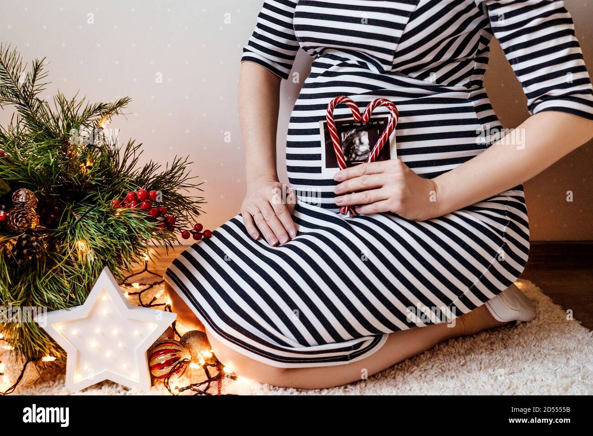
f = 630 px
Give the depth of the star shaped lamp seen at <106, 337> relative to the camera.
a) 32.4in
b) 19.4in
a) 32.4in
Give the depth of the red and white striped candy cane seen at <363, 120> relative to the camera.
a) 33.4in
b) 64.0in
a) 33.4in
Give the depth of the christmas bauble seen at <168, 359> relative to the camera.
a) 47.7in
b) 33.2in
b) 33.2in
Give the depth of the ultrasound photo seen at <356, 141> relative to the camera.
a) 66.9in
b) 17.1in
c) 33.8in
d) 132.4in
c) 33.8in
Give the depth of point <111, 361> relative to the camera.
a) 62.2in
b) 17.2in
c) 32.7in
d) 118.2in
c) 32.7in
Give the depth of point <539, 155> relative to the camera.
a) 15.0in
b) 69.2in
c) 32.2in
c) 32.2in
